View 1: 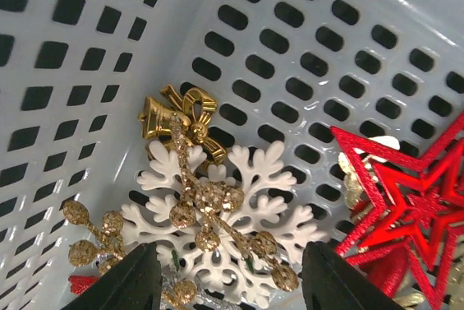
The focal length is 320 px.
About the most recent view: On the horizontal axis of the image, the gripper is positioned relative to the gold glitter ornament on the right.
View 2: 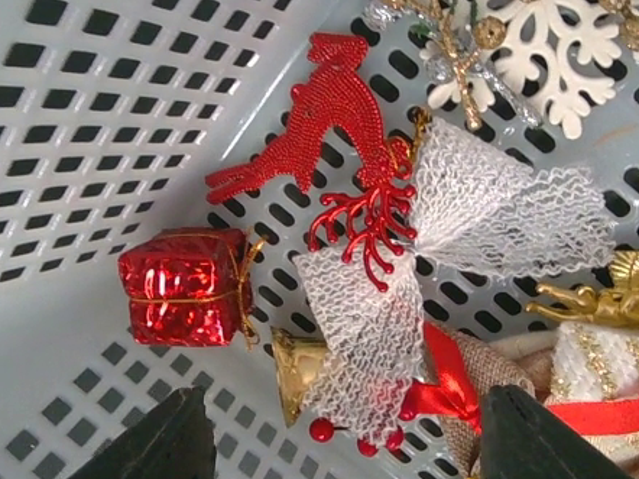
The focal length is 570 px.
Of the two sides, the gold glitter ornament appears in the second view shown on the right.
